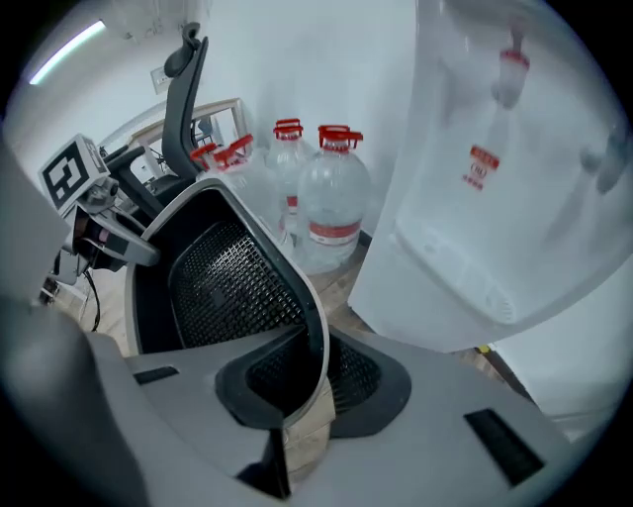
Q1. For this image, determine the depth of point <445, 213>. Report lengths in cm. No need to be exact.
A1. 16 centimetres

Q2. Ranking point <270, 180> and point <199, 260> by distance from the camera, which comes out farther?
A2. Point <270, 180>

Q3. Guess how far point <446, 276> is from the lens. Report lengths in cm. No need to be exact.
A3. 17 centimetres

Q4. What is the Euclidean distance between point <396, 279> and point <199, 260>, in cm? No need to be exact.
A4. 34 centimetres

